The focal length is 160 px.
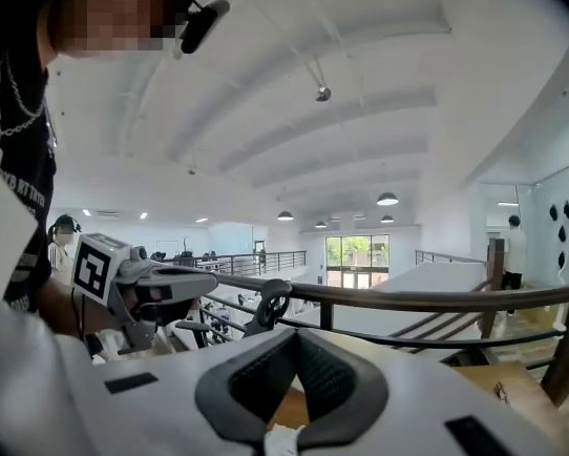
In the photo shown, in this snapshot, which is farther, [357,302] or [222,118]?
[222,118]

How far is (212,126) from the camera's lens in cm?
270.8

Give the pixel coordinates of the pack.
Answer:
(280,452)

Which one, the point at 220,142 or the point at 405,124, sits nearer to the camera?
the point at 405,124

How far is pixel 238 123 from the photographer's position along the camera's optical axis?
9.674 feet

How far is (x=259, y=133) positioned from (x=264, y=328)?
3.766 metres

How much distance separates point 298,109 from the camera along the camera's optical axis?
265.8cm

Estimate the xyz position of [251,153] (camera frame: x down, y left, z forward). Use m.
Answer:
(-1.882, 0.849, 3.902)

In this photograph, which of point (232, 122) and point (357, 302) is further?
point (232, 122)

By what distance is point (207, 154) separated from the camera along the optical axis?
12.743ft

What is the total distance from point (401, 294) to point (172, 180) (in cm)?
561.8

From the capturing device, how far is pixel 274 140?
11.458 feet

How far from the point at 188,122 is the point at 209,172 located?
2199mm

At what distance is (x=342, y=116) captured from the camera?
103.64 inches

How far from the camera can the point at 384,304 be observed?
0.520 metres

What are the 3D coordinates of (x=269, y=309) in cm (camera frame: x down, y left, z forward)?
(31.9, 6.5, 57.6)

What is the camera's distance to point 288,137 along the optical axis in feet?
10.837

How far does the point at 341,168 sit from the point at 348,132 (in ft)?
4.478
